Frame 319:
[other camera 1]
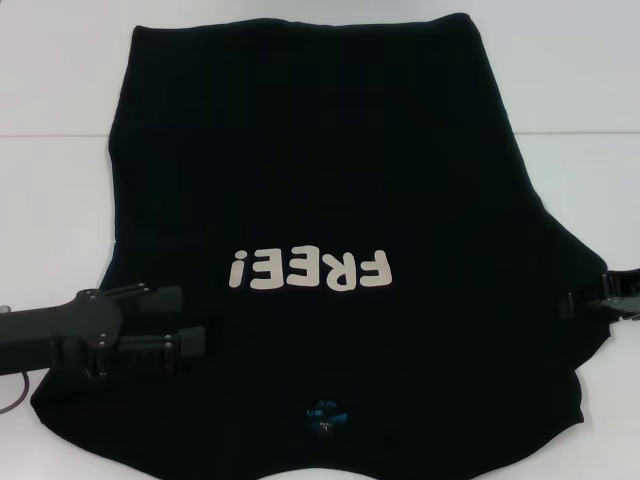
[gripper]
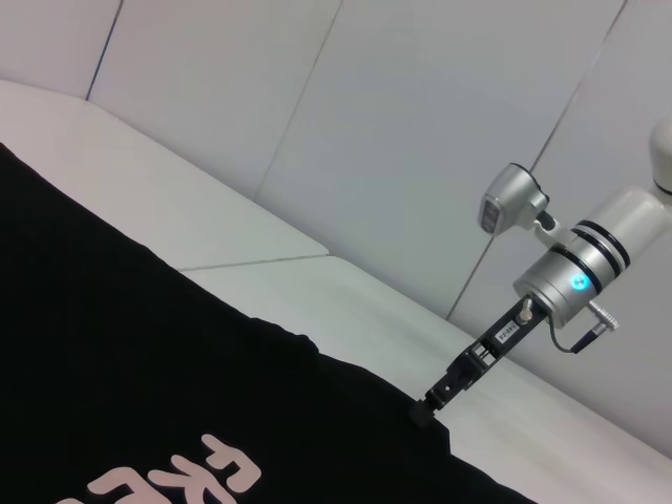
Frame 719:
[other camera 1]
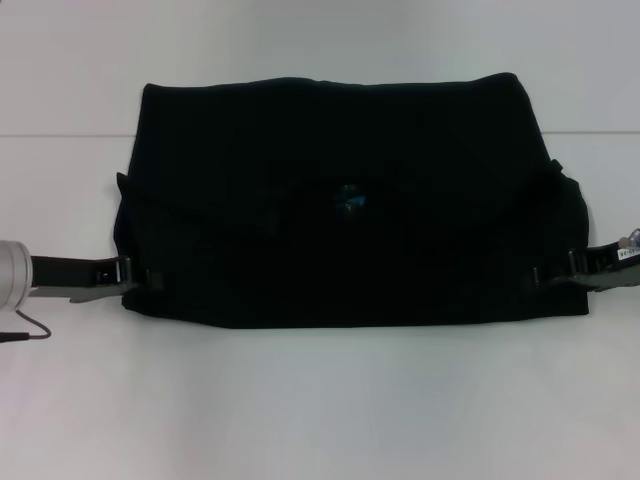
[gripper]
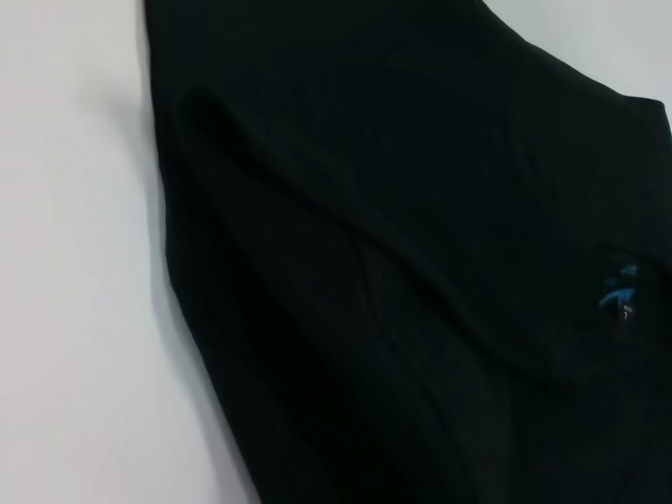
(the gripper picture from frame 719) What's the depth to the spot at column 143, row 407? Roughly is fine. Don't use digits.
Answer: One hundred eighty-three millimetres.
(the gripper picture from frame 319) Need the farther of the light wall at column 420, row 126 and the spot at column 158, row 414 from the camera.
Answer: The light wall at column 420, row 126.
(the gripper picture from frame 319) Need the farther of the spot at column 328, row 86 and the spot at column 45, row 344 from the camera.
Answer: The spot at column 328, row 86.
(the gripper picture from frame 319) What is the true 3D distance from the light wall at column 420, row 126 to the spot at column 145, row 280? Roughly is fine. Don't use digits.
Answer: Four hundred eighty-two millimetres.
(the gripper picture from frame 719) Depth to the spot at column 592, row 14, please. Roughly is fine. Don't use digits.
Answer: Six hundred forty-six millimetres.
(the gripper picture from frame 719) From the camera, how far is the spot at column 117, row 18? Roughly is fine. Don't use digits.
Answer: Two hundred forty-nine millimetres.
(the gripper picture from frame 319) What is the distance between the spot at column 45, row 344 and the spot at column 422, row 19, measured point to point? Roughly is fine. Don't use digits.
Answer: Six hundred seventy-seven millimetres.
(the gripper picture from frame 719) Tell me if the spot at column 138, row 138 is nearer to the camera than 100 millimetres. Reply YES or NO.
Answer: NO.
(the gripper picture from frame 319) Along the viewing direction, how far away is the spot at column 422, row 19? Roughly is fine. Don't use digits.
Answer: Eight hundred eighty-three millimetres.
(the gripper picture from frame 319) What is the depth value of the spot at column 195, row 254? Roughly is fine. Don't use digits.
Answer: Six hundred ninety-seven millimetres.
